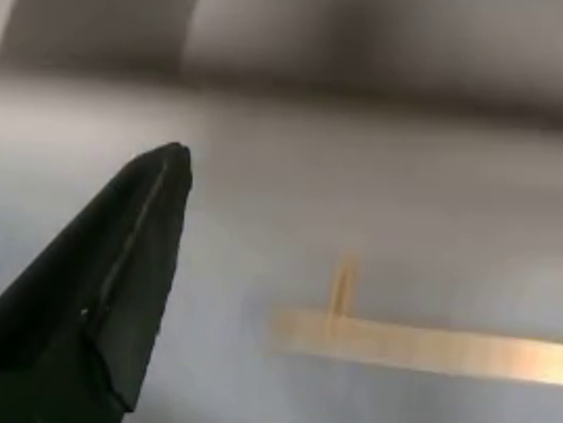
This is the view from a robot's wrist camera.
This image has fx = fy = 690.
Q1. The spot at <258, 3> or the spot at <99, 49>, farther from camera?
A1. spot at <258, 3>

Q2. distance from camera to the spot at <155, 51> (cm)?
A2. 36.9

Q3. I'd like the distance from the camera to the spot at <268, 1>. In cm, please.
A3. 39.9

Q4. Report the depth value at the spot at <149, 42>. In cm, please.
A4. 35.9

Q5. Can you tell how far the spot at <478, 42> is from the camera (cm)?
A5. 36.9

